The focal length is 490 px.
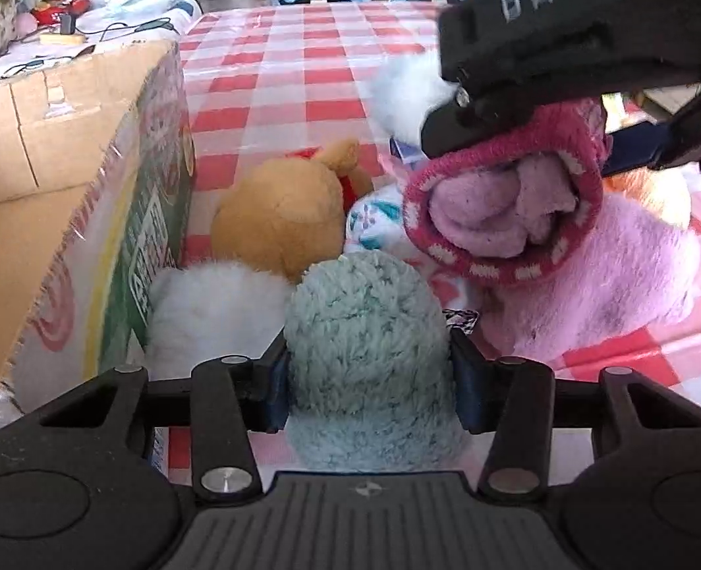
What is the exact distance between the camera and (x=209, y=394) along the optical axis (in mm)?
90

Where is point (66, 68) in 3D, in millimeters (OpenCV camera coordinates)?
(-184, -131, 252)

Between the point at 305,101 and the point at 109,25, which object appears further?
the point at 109,25

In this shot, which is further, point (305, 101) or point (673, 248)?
point (305, 101)

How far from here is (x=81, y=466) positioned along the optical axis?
0.061 m

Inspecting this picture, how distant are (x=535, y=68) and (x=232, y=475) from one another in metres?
0.100

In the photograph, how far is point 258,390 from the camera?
0.105 metres

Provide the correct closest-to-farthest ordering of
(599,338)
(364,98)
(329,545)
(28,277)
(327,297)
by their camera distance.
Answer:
1. (329,545)
2. (327,297)
3. (599,338)
4. (28,277)
5. (364,98)

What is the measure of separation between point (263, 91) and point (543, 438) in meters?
0.450

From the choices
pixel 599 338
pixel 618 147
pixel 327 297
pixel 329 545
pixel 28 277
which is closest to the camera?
pixel 329 545

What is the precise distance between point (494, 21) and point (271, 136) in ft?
0.952

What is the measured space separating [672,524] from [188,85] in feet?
1.807

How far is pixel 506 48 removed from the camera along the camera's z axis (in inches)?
3.68

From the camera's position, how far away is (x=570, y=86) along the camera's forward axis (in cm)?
10.1

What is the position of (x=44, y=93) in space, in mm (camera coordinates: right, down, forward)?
(-205, -118, 260)

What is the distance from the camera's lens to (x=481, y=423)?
0.104 metres

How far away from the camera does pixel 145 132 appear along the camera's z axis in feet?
0.617

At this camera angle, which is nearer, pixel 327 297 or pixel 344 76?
pixel 327 297

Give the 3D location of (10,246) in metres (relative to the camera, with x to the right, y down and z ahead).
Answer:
(-0.217, -0.016, 0.257)

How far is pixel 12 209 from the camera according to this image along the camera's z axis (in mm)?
290

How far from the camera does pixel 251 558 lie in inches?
1.99

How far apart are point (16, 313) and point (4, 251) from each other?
0.066 meters

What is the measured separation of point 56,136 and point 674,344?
380 millimetres
